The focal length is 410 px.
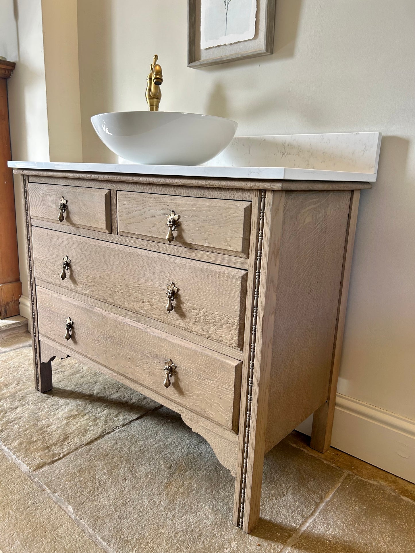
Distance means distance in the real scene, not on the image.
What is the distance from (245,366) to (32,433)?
81 centimetres

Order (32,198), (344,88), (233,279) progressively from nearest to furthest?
1. (233,279)
2. (344,88)
3. (32,198)

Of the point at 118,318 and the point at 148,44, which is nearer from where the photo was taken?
the point at 118,318

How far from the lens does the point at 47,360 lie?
152 cm

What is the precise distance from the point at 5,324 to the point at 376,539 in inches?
73.1

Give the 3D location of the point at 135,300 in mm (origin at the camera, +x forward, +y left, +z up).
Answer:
(1122, 194, -64)

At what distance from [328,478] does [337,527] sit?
0.17 meters

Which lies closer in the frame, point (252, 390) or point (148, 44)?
point (252, 390)

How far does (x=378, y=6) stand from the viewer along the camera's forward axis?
105 cm

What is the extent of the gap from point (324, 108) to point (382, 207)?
1.09 feet

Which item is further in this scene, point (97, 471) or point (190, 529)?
point (97, 471)

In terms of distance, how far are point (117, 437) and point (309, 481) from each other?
0.59 m

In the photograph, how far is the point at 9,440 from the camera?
1.28 metres

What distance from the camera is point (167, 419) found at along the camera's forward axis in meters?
1.41

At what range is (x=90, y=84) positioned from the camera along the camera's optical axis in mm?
1866

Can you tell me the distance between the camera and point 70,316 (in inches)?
53.4

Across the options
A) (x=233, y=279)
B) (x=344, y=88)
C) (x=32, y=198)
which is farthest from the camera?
(x=32, y=198)

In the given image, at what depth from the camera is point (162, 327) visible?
42.4 inches

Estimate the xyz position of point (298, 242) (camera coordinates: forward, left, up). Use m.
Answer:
(0.92, -0.20, 0.08)

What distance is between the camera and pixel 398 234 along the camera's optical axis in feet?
3.66

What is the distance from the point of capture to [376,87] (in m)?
1.08

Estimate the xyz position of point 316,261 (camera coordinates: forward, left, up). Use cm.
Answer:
(101, -27, 4)

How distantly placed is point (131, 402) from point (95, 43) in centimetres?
152
